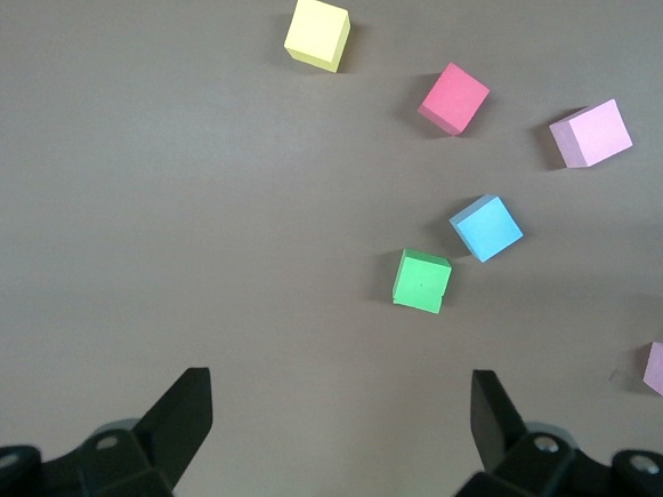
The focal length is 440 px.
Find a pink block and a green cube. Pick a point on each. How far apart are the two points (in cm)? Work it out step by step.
Pink block: pixel (454, 97), depth ≈ 52.8 cm
Green cube: pixel (422, 279), depth ≈ 55.5 cm
Difference across the image ≈ 22.3 cm
Depth difference = 55.5 - 52.8 = 2.7 cm
Distance = sqrt(difference across the image^2 + depth difference^2) = sqrt(22.3^2 + 2.7^2) = 22.5 cm
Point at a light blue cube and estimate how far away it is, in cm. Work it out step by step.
Position in the image: (485, 225)
Edge pixels: (471, 205), (501, 250)
Size in the image = sqrt((501 - 471)^2 + (250 - 205)^2) = 54 px
Actual size ≈ 6.7 cm
Distance from the camera = focal length * actual size / size in the image = 440 * 6.7 / 54 = 54.6 cm
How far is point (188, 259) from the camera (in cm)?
62.0
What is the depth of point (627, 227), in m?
0.604
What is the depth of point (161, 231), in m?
0.616
